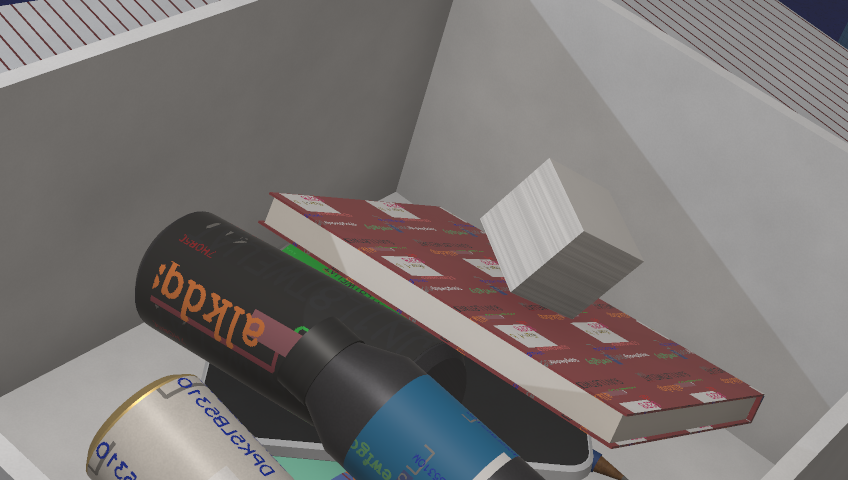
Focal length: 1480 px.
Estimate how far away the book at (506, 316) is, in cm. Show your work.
Real span ≈ 19.0 cm
Edges: (294, 194), (705, 431)
Span in pixels = √((705 − 294)² + (431 − 194)²) = 474 px
Distance from the camera = focal length × real span ÷ span in pixels = 1480 × 19.0 ÷ 474 = 59.3 cm
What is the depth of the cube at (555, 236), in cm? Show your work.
Real span ≈ 5.5 cm
Edges: (516, 187), (602, 294)
Span in pixels = √((602 − 516)² + (294 − 187)²) = 137 px
Distance from the camera = focal length × real span ÷ span in pixels = 1480 × 5.5 ÷ 137 = 59.4 cm
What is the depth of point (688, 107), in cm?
68.5
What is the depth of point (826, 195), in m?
0.657
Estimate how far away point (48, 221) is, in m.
0.592
